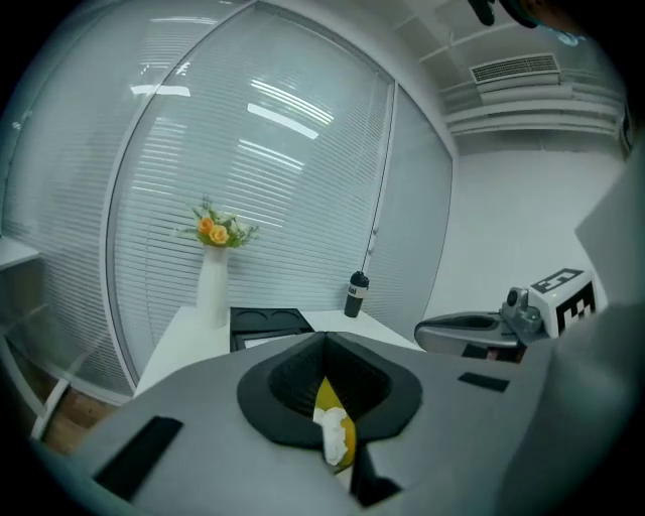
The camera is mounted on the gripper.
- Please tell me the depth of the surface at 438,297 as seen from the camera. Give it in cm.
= 126.7
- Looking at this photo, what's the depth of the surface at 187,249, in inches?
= 15.7
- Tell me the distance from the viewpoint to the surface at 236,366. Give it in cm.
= 5.3
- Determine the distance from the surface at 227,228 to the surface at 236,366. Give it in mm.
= 385
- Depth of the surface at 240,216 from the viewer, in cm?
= 46.8
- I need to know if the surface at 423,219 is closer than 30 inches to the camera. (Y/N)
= N
